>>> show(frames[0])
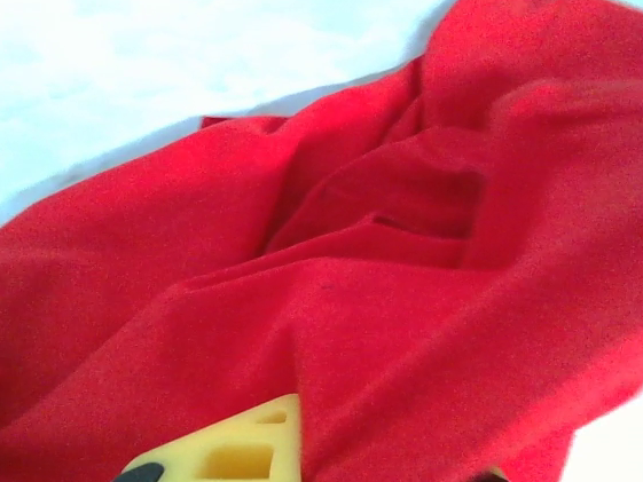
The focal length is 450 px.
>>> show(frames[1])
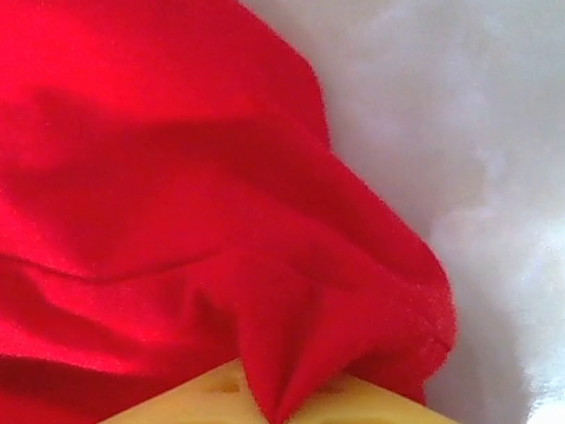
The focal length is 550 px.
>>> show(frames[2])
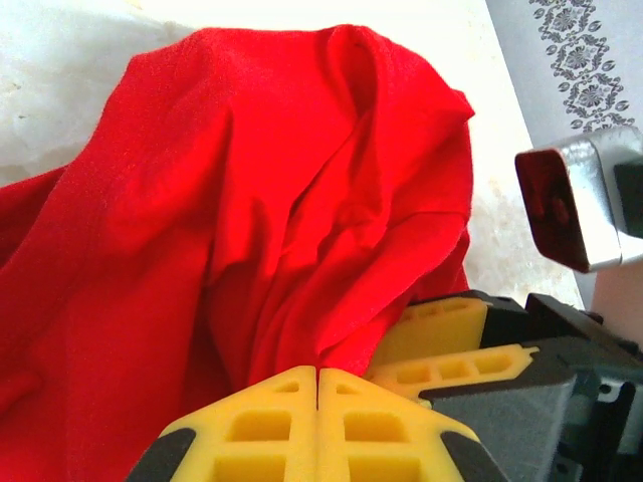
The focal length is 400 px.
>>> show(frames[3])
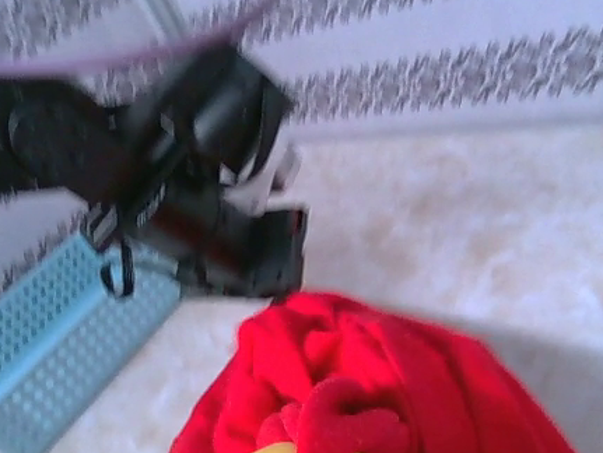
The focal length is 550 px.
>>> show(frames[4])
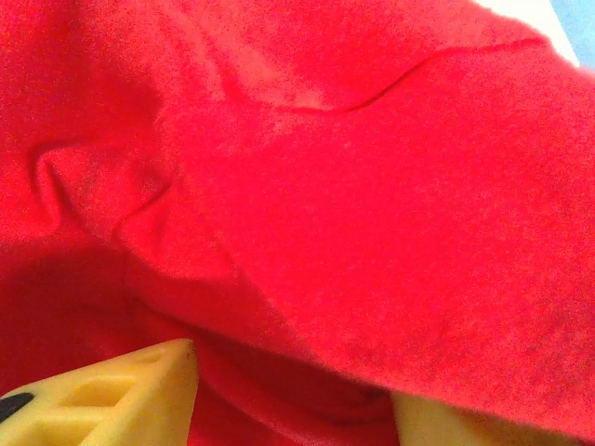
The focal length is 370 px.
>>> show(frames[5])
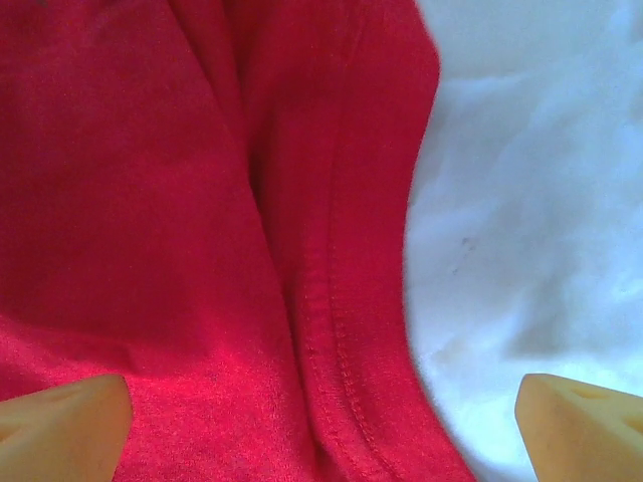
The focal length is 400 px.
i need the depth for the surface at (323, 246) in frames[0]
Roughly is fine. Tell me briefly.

180 millimetres.

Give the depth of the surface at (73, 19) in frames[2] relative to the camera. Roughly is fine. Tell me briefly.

I'd estimate 188 millimetres.

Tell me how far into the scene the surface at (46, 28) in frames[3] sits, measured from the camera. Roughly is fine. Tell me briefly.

755 millimetres, roughly.

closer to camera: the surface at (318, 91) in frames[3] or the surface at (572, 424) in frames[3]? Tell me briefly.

It's the surface at (572, 424) in frames[3].

